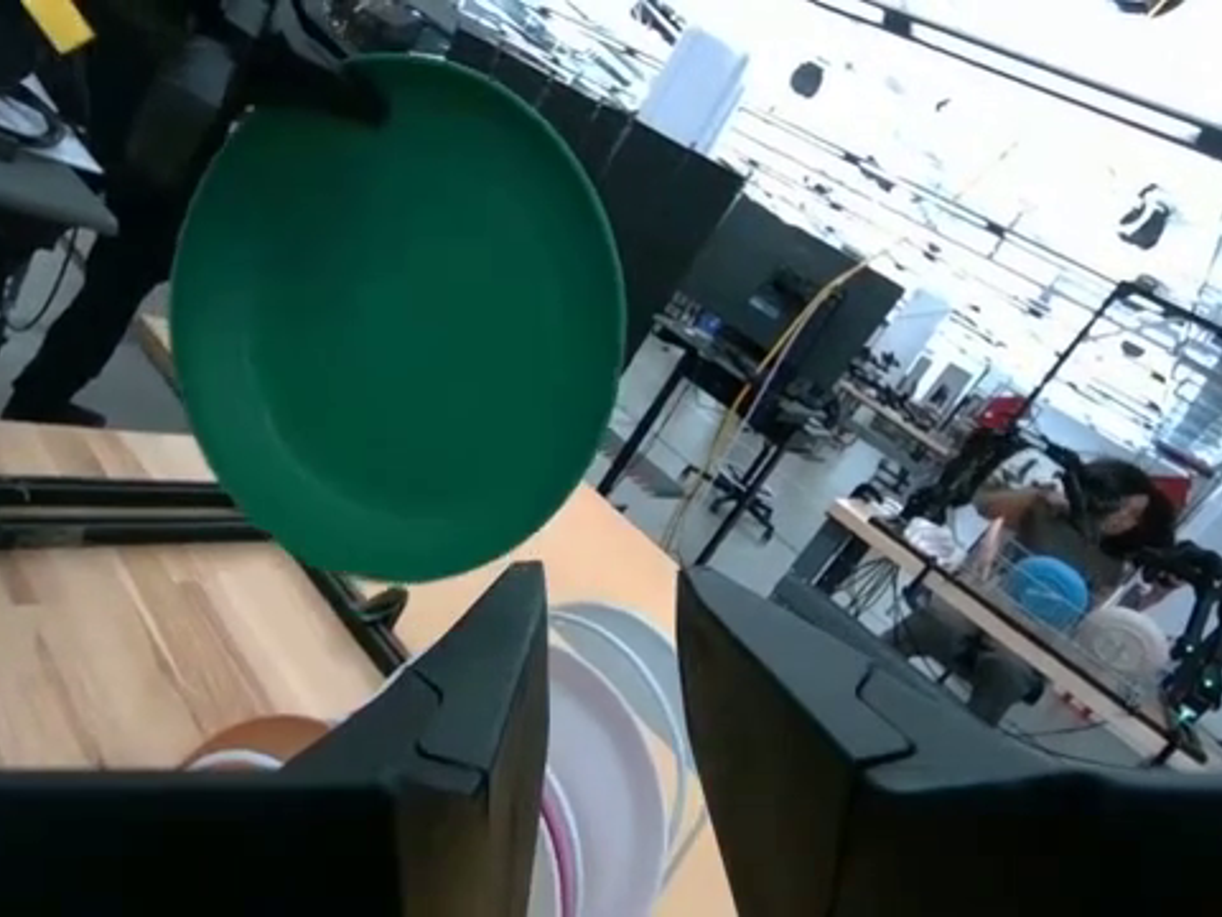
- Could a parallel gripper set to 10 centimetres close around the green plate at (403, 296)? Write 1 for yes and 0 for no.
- 0
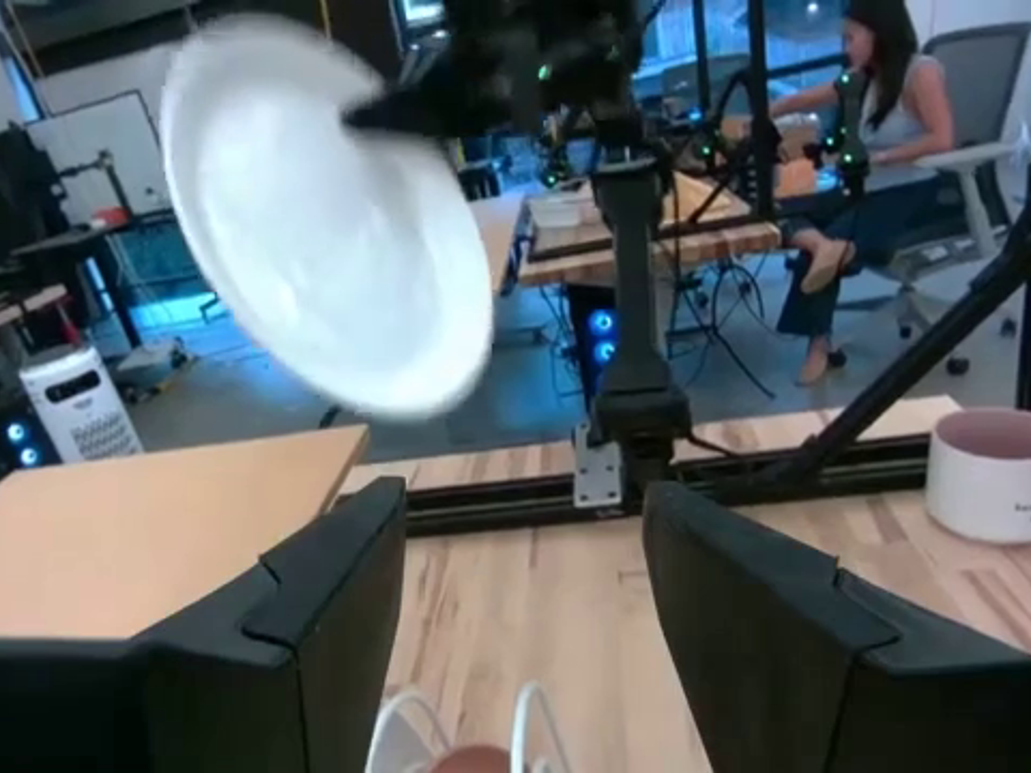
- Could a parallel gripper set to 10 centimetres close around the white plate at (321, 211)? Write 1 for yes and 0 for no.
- 0
